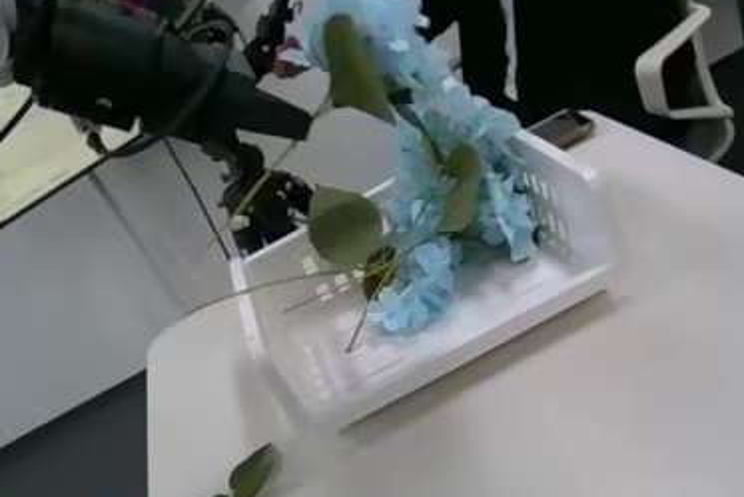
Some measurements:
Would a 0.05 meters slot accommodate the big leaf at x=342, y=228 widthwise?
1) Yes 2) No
2) No
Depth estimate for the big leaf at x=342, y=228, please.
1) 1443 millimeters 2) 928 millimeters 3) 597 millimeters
2) 928 millimeters
